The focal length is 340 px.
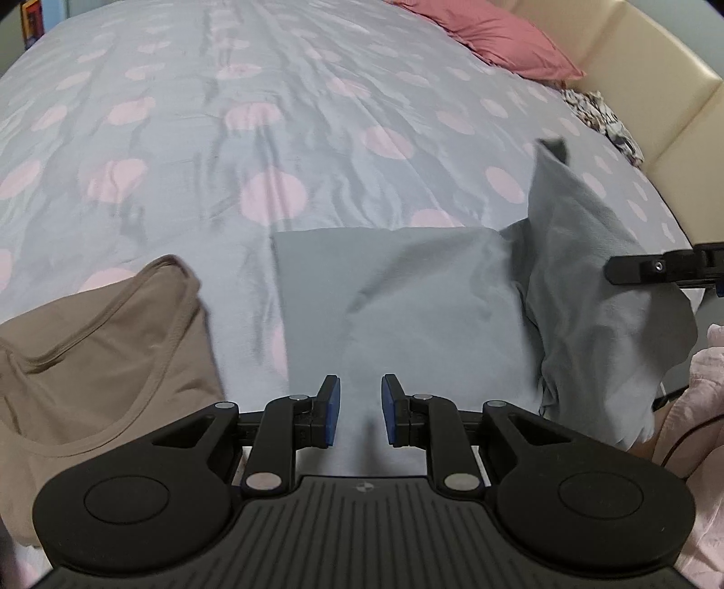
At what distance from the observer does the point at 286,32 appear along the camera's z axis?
54.4 centimetres

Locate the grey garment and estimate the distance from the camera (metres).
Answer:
(407,290), 0.292 metres

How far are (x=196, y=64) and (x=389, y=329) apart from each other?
0.535 m

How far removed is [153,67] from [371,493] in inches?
26.02

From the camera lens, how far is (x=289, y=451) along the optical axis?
0.240 feet

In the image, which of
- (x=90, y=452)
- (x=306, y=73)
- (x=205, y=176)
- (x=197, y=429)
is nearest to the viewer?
(x=197, y=429)

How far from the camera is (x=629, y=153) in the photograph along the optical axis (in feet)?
2.549

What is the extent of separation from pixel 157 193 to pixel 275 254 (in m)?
0.144

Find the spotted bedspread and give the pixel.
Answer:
[272,136]

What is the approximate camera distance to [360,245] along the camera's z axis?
0.301 m

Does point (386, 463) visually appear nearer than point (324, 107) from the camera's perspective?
Yes

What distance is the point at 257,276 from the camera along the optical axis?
26.5 centimetres

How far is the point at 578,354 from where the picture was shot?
22.4cm

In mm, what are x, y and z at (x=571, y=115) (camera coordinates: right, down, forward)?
(641, -584, 781)

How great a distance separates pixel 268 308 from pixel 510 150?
1.585ft

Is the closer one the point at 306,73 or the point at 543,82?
the point at 306,73

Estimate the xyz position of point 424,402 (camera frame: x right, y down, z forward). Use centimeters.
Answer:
(2.0, 3.1, 10.6)

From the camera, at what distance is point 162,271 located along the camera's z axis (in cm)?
20.1

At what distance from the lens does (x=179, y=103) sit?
349 millimetres
